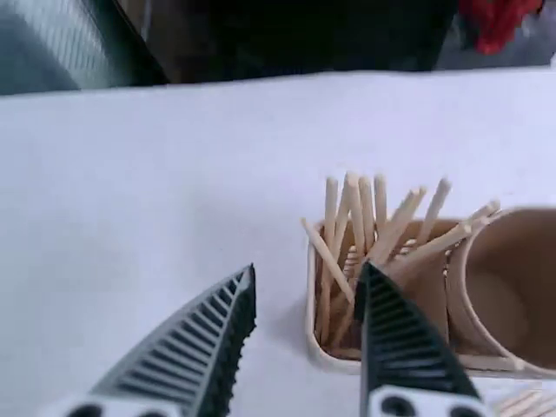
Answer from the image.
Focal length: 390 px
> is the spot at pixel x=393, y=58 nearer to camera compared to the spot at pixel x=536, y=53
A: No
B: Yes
B
